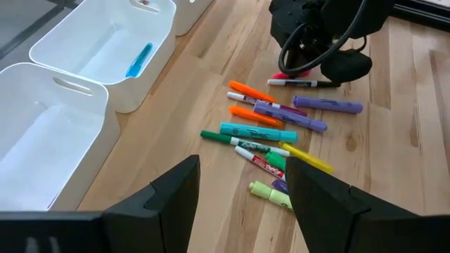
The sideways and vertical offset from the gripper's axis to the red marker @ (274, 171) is 2 inches right and 4 inches down.
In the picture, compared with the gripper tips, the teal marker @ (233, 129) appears higher.
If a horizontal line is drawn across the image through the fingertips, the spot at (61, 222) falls below it.
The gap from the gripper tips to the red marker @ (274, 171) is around 9 inches.
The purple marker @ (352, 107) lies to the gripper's right.
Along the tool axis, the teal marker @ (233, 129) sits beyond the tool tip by 9 inches.
